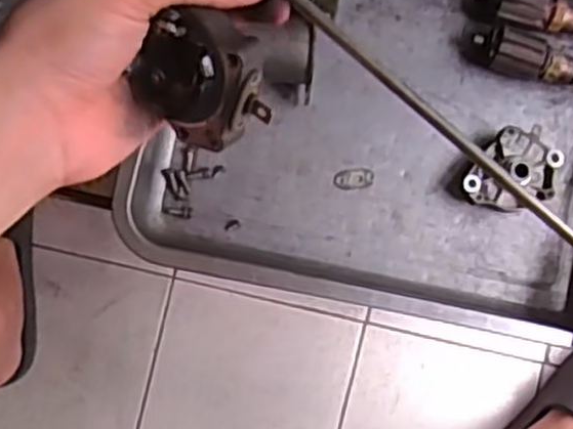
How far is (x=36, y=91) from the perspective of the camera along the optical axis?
10.94 inches

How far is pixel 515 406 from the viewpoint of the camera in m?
0.788

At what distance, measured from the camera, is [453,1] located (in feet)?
2.028

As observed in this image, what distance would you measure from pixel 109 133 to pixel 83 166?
1.7 centimetres

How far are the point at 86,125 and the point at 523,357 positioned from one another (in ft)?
2.068

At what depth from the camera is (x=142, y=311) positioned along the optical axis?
2.507 feet

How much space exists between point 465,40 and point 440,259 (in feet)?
0.572

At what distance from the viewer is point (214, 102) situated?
322mm

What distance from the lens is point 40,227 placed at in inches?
29.68

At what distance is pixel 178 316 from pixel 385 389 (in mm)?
226

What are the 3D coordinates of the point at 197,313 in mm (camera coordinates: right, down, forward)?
(-88, 102, 766)

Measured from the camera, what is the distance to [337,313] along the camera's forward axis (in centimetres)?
78.1

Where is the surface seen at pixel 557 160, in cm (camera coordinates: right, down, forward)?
(21.1, -4.0, 59.2)

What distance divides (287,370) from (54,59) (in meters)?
0.544

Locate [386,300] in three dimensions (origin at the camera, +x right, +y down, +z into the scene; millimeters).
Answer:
(73, 64, 547)

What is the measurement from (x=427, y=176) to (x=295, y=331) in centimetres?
24.8

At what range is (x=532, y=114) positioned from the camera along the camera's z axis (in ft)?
2.034

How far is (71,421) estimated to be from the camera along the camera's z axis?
0.755 metres
